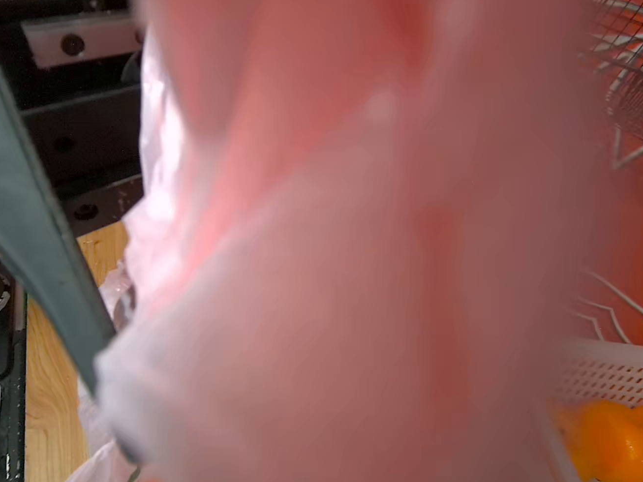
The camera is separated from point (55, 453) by 28.7 centimeters.
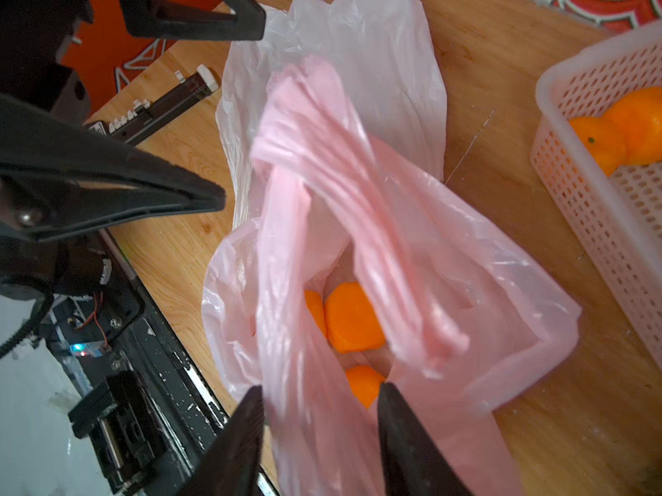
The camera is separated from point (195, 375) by 34.9 centimeters.
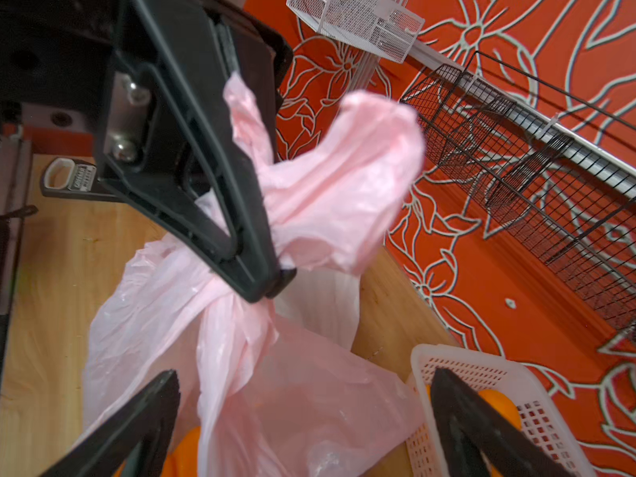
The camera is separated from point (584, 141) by 42.3 centimeters.
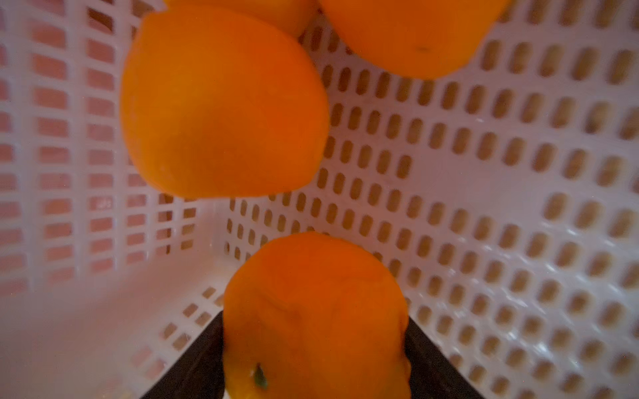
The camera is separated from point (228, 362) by 8.1 centimeters.
